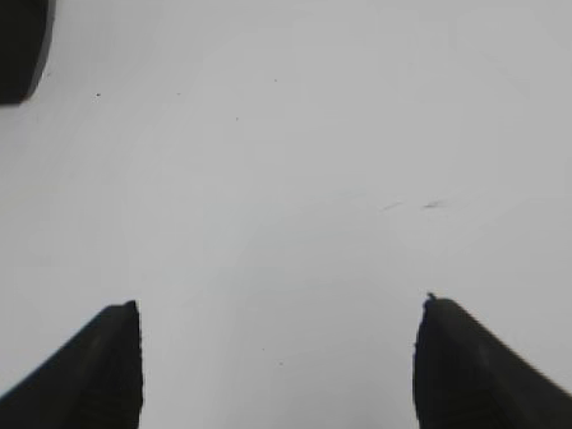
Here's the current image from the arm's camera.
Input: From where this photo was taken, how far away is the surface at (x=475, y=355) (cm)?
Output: That's 9 centimeters.
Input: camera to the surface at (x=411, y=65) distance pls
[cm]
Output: Close to 49 centimeters.
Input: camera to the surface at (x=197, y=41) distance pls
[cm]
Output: I'd estimate 49 centimeters.
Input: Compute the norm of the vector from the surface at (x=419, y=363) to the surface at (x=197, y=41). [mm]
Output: About 416 millimeters, straight-line.
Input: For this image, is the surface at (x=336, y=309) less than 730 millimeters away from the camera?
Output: Yes.
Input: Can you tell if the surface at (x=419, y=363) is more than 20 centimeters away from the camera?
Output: No.
